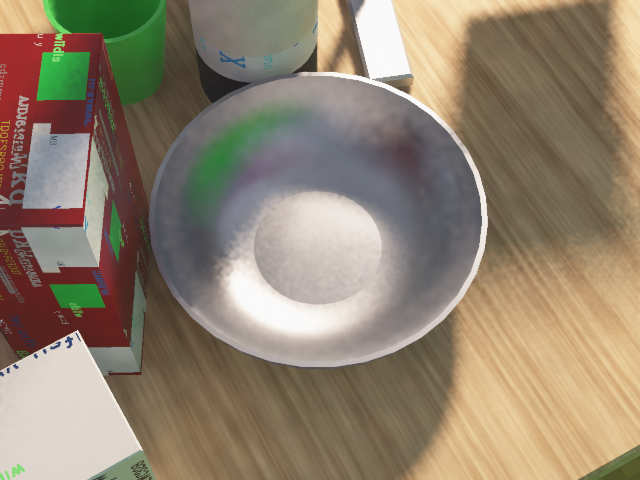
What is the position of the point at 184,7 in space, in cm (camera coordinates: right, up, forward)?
(-9.1, 15.6, 70.9)

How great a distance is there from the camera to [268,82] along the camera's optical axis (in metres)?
0.621

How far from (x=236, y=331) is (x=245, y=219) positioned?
8.1 centimetres

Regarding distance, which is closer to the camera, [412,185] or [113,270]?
[113,270]

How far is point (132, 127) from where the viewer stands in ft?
2.179

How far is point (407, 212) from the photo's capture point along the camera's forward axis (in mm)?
628

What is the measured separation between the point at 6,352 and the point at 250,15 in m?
0.231

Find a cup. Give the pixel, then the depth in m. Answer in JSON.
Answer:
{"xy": [127, 51], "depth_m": 0.615}

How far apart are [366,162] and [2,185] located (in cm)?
25.7

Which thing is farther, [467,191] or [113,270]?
[467,191]

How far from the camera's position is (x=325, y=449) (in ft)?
1.867

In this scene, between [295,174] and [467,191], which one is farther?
[295,174]

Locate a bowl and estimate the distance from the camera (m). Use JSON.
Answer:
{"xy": [318, 220], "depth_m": 0.630}

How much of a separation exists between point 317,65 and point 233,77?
0.078 m

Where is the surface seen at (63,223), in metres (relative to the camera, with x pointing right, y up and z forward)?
(-0.105, 0.007, 0.434)

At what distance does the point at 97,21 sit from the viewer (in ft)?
2.199

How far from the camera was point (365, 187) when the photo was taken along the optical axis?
25.18 inches

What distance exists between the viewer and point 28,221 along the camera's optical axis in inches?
17.11

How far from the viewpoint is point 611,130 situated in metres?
0.667
